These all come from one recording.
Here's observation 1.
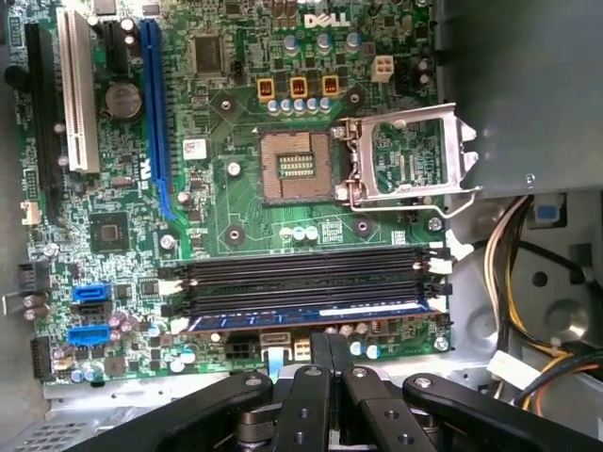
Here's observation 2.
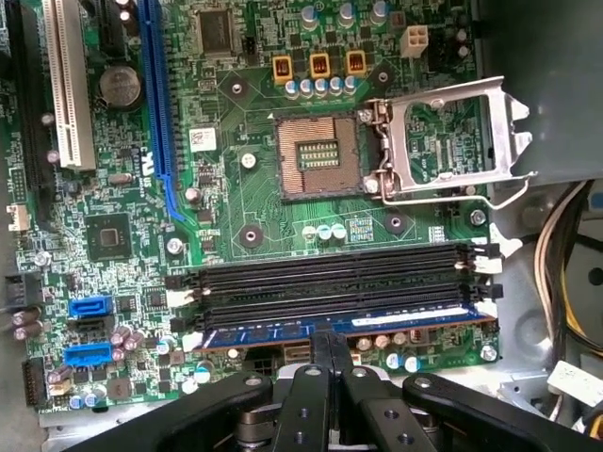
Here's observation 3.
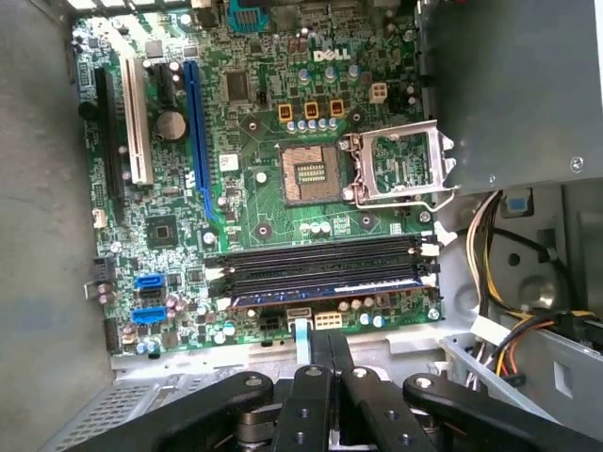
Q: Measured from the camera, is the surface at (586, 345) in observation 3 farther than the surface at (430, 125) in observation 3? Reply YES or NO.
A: NO.
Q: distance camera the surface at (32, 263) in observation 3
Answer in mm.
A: ~203 mm.
